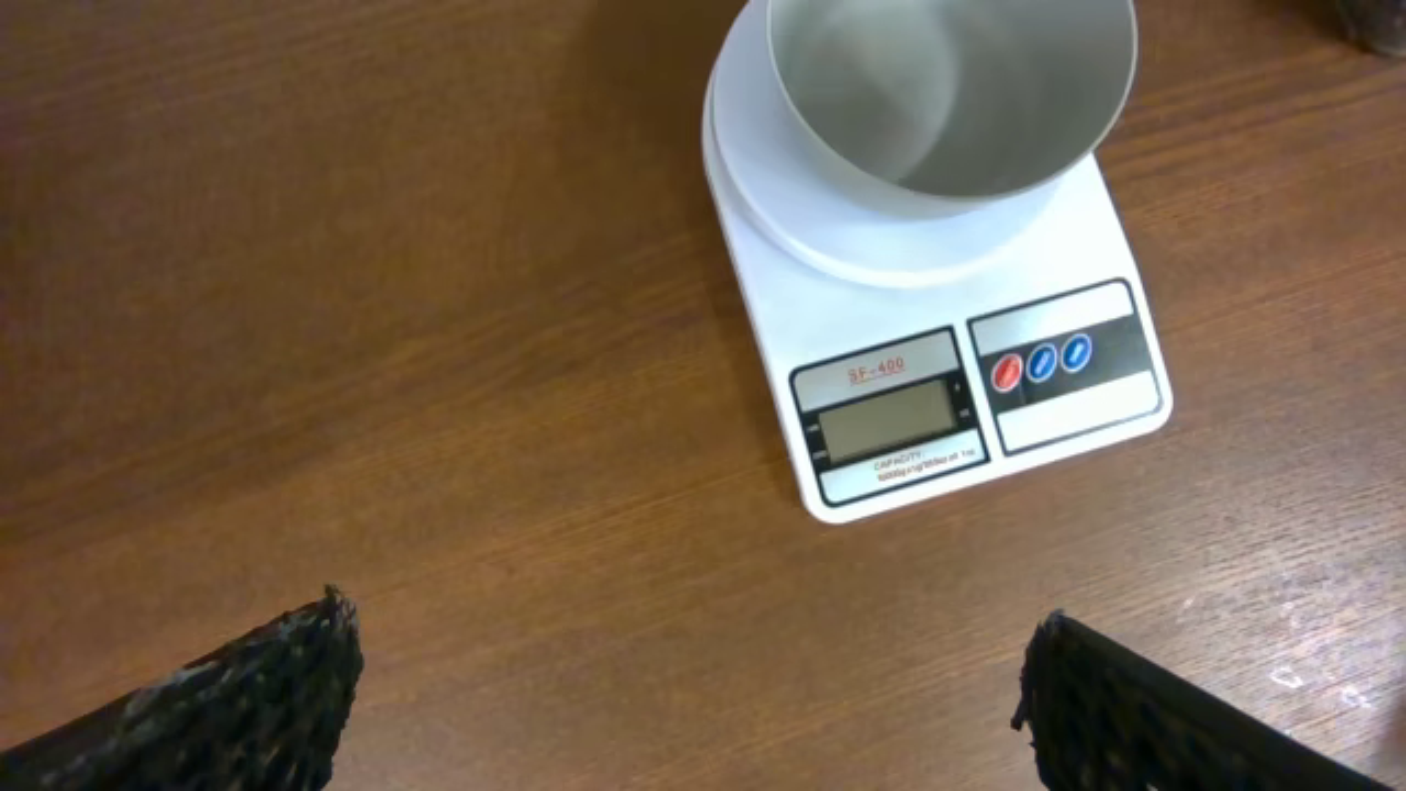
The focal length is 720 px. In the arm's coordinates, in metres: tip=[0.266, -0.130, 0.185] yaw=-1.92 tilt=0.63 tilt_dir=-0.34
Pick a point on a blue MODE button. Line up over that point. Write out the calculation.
Blue MODE button: pixel (1077, 354)
Where the gripper would land: (704, 566)
Offset right in the picture ≈ 0.147 m
Offset up in the picture ≈ 0.083 m
Picture right, in the arm's axes = (cos(yaw), sin(yaw)) = (cos(-1.92), sin(-1.92)) = (-0.342, -0.940)
Picture up, in the arm's axes = (-sin(yaw), cos(yaw)) = (0.940, -0.342)
Move = offset right × picture right + offset up × picture up = 0.147 × (-0.342, -0.940) + 0.083 × (0.940, -0.342) = (0.028, -0.167) m
New position = tip + move = (0.266, -0.130) + (0.028, -0.167) = (0.294, -0.297) m
Length of the move = √(0.028² + (-0.167)²) = 0.169 m
Lined up already (within 0.02 m)? 0.169 ≥ 0.02, so no
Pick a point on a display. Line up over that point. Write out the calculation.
Display: pixel (906, 416)
Where the gripper would land: (704, 566)
Offset right in the picture ≈ 0.078 m
Offset up in the picture ≈ 0.059 m
Picture right, in the arm's axes = (cos(yaw), sin(yaw)) = (cos(-1.92), sin(-1.92)) = (-0.342, -0.940)
Picture up, in the arm's axes = (-sin(yaw), cos(yaw)) = (0.940, -0.342)
Move = offset right × picture right + offset up × picture up = 0.078 × (-0.342, -0.940) + 0.059 × (0.940, -0.342) = (0.029, -0.093) m
New position = tip + move = (0.266, -0.130) + (0.029, -0.093) = (0.295, -0.223) m
Length of the move = √(0.029² + (-0.093)²) = 0.097 m
Lined up already (within 0.02 m)? 0.097 ≥ 0.02, so no
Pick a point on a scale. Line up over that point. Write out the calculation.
Scale: pixel (954, 330)
Where the gripper would land: (704, 566)
Offset right in the picture ≈ 0.097 m
Offset up in the picture ≈ 0.093 m
Picture right, in the arm's axes = (cos(yaw), sin(yaw)) = (cos(-1.92), sin(-1.92)) = (-0.342, -0.940)
Picture up, in the arm's axes = (-sin(yaw), cos(yaw)) = (0.940, -0.342)
Move = offset right × picture right + offset up × picture up = 0.097 × (-0.342, -0.940) + 0.093 × (0.940, -0.342) = (0.054, -0.123) m
New position = tip + move = (0.266, -0.130) + (0.054, -0.123) = (0.320, -0.253) m
Length of the move = √(0.054² + (-0.123)²) = 0.134 m
Lined up already (within 0.02 m)? 0.134 ≥ 0.02, so no
